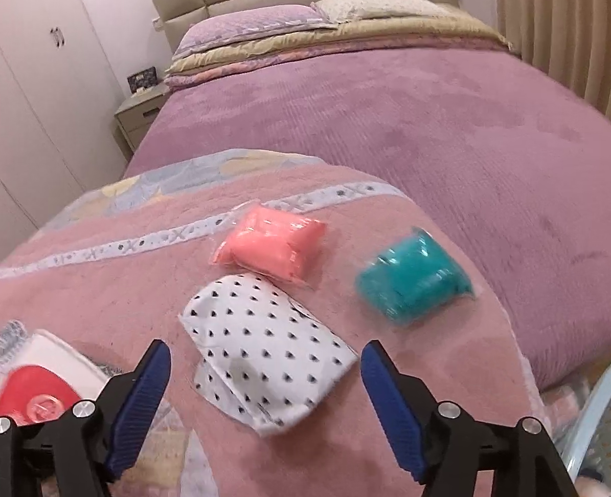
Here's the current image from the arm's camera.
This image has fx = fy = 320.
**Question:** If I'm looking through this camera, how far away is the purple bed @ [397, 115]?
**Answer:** 70.3 centimetres from the camera.

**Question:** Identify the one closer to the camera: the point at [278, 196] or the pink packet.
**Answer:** The pink packet is nearer.

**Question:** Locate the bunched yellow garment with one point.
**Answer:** I don't see a bunched yellow garment.

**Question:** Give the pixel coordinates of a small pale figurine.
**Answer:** There isn't a small pale figurine in this view.

